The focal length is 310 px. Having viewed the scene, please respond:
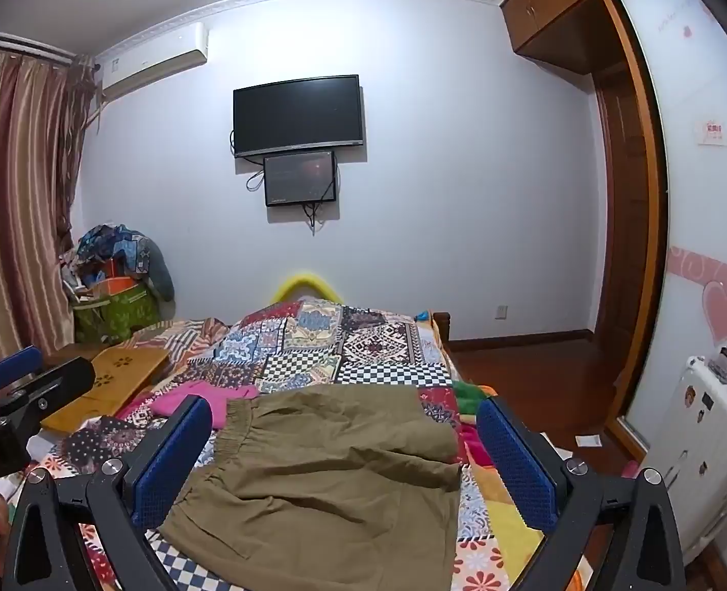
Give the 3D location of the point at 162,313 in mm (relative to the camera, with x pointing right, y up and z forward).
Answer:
(-1329, -106, 1786)

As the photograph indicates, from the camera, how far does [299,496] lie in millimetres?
305

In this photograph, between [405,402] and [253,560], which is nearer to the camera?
[253,560]

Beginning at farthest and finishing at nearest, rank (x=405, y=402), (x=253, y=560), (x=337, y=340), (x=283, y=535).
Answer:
(x=337, y=340) > (x=405, y=402) > (x=283, y=535) > (x=253, y=560)

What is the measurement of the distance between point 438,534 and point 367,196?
163.7cm

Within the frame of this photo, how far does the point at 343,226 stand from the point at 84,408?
1503 mm

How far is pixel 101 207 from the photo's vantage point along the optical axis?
5.144ft

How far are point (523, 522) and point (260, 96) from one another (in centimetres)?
197.6

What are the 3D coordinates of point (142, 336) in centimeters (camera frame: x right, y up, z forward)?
(-96.8, -17.0, 112.8)

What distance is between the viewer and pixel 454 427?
0.520 metres

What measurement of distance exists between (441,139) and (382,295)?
0.984 metres

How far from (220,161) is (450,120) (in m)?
1.349

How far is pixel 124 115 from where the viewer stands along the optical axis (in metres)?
1.420

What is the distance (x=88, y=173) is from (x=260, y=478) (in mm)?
2452

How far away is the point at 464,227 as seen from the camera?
5.775 ft

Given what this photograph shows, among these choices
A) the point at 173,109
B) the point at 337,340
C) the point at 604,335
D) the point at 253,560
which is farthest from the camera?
the point at 604,335

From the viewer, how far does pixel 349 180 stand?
5.459 ft

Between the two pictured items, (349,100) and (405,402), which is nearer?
(405,402)

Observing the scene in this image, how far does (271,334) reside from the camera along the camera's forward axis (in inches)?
36.27

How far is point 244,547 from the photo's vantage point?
0.712ft

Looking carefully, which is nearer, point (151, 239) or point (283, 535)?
point (283, 535)

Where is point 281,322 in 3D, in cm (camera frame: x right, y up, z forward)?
(-25.4, -8.4, 96.0)

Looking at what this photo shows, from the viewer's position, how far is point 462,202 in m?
1.720
